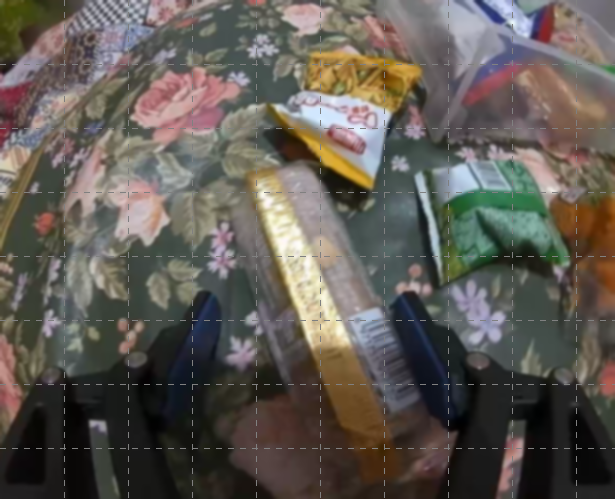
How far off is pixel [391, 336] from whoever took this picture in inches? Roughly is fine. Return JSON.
{"estimate_in": 4}

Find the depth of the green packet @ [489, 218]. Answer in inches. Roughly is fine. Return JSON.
{"estimate_in": 4}

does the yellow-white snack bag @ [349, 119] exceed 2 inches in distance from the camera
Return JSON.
{"estimate": true}

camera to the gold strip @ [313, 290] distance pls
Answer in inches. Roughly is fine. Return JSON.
{"estimate_in": 4}

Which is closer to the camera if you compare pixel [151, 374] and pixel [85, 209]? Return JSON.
{"estimate": "pixel [151, 374]"}

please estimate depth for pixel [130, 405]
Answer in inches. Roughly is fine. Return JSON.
{"estimate_in": 2}

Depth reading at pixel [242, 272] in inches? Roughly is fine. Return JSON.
{"estimate_in": 5}

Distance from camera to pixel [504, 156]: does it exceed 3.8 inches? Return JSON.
{"estimate": true}

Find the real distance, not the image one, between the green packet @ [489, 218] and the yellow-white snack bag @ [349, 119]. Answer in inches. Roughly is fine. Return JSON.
{"estimate_in": 3}

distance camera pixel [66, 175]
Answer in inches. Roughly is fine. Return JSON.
{"estimate_in": 7}

